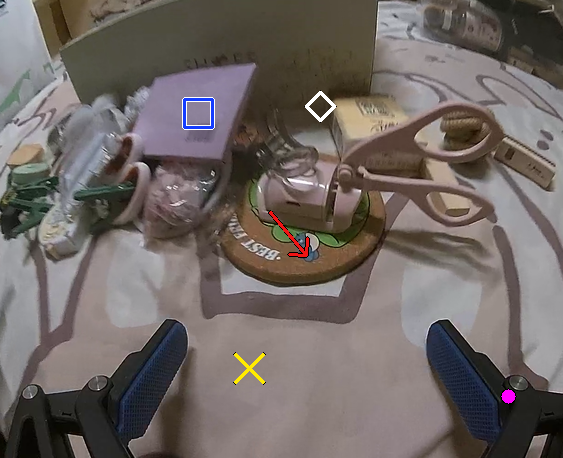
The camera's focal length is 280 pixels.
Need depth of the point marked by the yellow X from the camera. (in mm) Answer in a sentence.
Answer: I'd say 109mm.
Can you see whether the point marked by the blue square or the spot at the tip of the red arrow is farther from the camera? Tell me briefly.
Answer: the point marked by the blue square
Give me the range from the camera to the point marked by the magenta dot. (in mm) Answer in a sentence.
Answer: The depth is 50mm.
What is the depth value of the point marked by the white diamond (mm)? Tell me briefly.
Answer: Approximately 220mm.
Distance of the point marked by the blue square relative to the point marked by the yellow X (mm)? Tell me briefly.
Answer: About 144mm.
